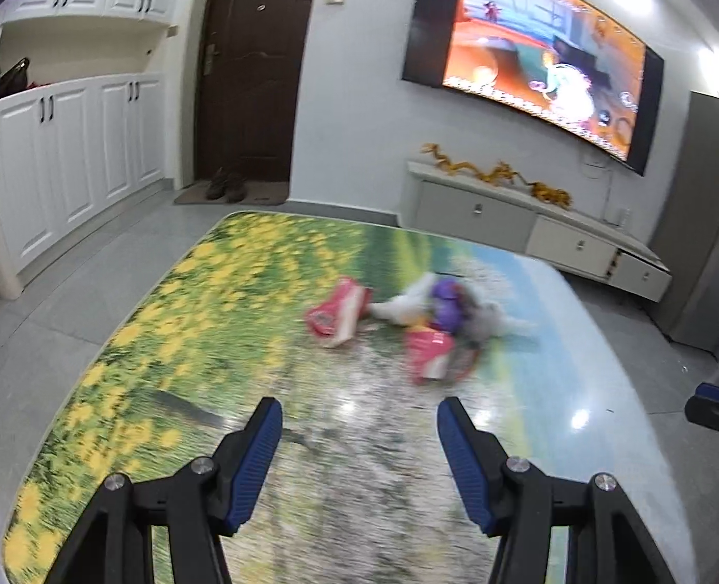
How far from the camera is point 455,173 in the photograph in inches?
55.01

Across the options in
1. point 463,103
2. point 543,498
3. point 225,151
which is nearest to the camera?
point 543,498

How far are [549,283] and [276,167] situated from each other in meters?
2.127

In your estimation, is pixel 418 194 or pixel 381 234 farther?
pixel 418 194

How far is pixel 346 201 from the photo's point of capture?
1695mm

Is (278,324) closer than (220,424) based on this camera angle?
No

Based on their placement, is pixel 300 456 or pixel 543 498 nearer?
pixel 543 498

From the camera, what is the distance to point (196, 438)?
0.589 feet

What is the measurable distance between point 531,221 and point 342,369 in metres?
1.433

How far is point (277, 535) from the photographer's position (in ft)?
0.448

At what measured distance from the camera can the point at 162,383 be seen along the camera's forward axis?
0.690 ft

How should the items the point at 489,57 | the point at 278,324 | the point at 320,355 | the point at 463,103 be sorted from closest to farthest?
1. the point at 320,355
2. the point at 278,324
3. the point at 489,57
4. the point at 463,103

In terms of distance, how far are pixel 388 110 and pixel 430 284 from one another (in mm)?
1403

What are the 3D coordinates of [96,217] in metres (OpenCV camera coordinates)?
(-1.556, -0.484, 1.386)

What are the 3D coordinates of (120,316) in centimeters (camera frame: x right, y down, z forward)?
(-87.0, 7.0, 92.4)

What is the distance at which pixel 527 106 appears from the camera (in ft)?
4.031

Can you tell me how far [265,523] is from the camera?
0.464ft

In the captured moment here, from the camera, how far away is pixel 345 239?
1.510ft

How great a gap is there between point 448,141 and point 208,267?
57.53 inches

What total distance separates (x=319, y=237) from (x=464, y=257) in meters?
0.218

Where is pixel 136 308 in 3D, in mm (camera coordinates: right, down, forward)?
(-235, 12, 278)

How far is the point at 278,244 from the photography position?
0.420 metres

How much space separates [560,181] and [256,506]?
6.363 feet
